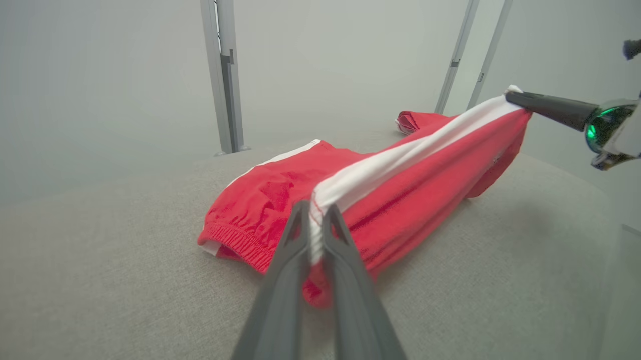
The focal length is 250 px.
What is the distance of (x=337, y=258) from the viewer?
0.073m

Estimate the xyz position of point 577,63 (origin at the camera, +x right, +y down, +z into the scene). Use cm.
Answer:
(85.4, -37.1, 76.9)

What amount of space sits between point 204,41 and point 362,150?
1.470ft

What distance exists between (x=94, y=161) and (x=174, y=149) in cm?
16.3

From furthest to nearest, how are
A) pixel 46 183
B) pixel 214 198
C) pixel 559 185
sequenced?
1. pixel 46 183
2. pixel 559 185
3. pixel 214 198

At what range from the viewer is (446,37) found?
0.962 meters

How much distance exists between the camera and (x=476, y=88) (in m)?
1.061

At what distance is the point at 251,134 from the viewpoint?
747 mm

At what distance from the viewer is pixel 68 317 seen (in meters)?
0.162

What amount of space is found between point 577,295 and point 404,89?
2.914 ft

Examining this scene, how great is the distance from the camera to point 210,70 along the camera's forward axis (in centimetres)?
59.7

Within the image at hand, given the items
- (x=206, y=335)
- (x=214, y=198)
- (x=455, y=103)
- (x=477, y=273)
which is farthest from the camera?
(x=455, y=103)

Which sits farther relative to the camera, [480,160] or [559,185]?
[559,185]

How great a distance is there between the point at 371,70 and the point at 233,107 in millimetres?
488

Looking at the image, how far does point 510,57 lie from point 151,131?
1.254m

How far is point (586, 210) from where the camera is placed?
1.158 ft

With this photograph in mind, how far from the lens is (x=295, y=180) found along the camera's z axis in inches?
11.34

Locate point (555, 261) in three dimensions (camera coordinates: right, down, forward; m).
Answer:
(0.261, 0.096, 0.263)

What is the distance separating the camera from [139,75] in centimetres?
51.3

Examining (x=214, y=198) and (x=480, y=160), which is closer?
(x=480, y=160)

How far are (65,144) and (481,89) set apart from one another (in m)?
1.389

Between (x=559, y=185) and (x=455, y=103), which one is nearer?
(x=559, y=185)

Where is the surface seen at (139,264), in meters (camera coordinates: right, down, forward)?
(-0.150, 0.075, 0.204)
